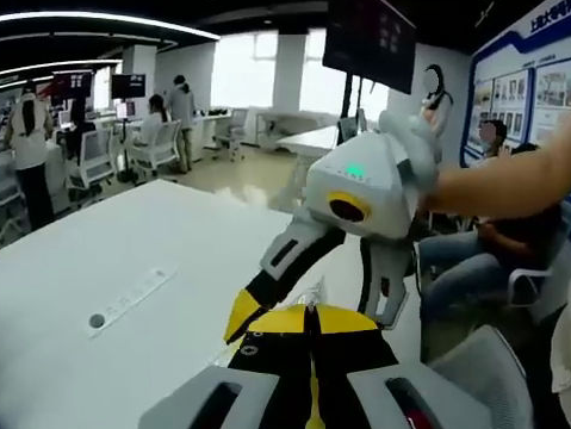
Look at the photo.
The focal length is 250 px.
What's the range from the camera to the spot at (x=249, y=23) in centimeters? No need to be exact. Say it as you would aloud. Four hundred seven centimetres
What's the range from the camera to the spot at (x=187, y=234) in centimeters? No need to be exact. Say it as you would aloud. Seventy-five centimetres
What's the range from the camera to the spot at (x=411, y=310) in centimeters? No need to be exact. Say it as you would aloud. Forty-nine centimetres
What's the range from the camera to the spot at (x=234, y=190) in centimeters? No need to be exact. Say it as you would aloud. Three hundred fifteen centimetres
